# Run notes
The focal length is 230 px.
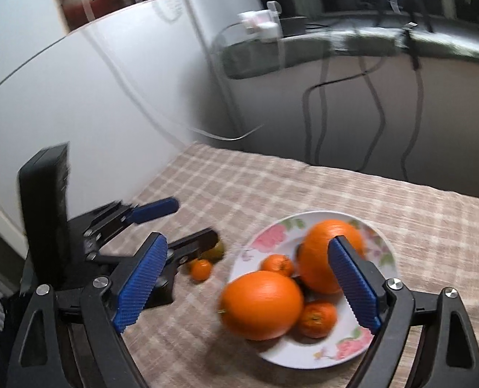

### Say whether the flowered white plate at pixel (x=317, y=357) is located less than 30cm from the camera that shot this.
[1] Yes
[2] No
1

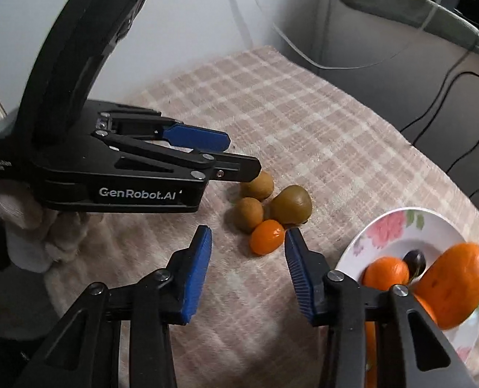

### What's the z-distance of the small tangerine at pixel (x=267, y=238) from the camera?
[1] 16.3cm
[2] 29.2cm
1

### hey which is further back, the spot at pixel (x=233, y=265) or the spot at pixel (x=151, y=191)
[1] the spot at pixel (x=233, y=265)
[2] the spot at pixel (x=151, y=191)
1

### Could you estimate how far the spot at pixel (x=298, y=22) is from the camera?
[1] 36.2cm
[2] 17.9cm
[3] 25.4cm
1

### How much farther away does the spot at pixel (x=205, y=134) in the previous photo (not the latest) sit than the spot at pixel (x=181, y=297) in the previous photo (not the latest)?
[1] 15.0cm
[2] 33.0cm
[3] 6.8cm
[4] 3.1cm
2

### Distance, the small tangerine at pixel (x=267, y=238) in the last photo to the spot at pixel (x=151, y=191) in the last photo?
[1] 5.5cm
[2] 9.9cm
2

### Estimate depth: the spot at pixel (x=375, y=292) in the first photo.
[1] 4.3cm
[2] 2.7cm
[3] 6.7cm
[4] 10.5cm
3

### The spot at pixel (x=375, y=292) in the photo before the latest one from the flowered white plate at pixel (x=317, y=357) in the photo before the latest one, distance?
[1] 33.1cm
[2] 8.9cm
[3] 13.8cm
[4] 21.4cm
3

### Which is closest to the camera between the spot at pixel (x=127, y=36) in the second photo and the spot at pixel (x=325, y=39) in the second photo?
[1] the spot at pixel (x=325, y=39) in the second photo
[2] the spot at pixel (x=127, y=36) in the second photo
2

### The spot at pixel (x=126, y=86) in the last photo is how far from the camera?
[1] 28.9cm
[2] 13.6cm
1

